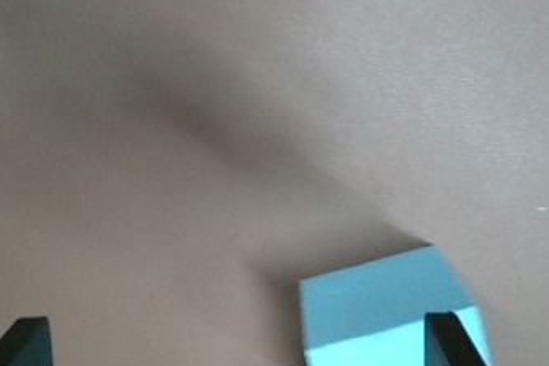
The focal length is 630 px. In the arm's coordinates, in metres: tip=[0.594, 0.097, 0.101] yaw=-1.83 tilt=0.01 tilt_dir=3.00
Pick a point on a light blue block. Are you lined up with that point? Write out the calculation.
Light blue block: pixel (384, 352)
Where the gripper would land: (253, 201)
Error right in the image ≈ 0.046 m
Error up in the image ≈ -0.035 m
Image right, in the arm's axes = (cos(yaw), sin(yaw)) = (cos(-1.83), sin(-1.83)) = (-0.256, -0.967)
Image up, in the arm's axes = (-sin(yaw), cos(yaw)) = (0.967, -0.256)
Move = error right · image right + error up · image up = 0.046 · (-0.256, -0.967) + (-0.035) · (0.967, -0.256) = (-0.046, -0.036) m
Target = tip + move = (0.594, 0.097) + (-0.046, -0.036) = (0.548, 0.061) m
Distance to move = √((-0.046)² + (-0.036)²) = 0.058 m
Lined up (within 0.02 m)? 0.058 ≥ 0.02, so no
